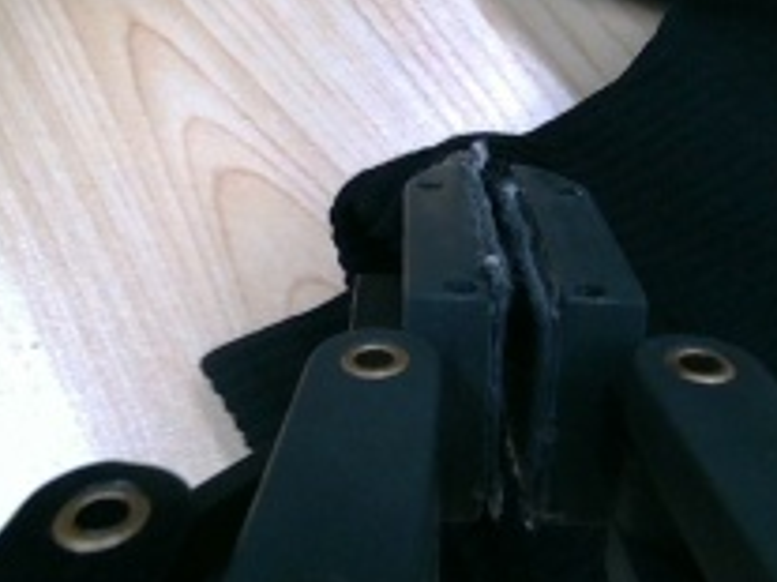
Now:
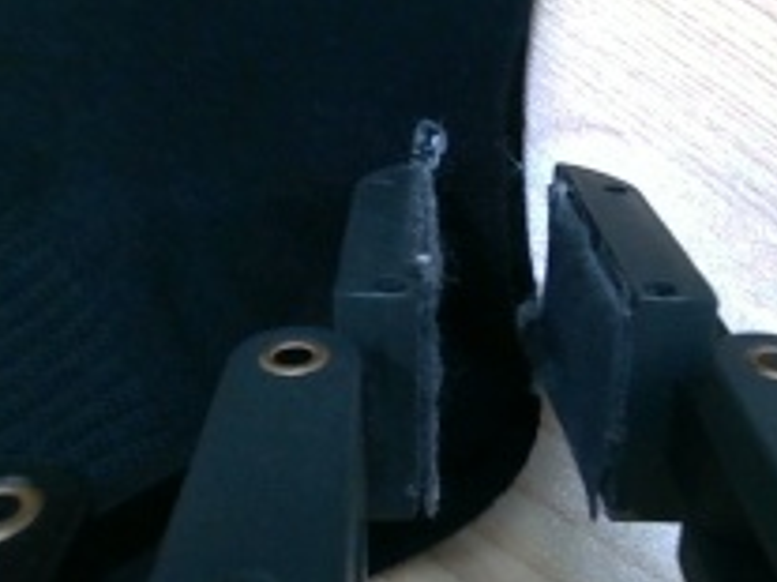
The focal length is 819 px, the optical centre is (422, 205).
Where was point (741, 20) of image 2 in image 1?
out of view
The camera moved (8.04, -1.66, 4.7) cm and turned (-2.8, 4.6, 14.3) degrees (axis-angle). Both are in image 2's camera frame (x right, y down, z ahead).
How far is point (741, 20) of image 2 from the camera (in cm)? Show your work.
Same point in image 1: out of view, so can't triangulate
Estimated depth: about 13.8 cm
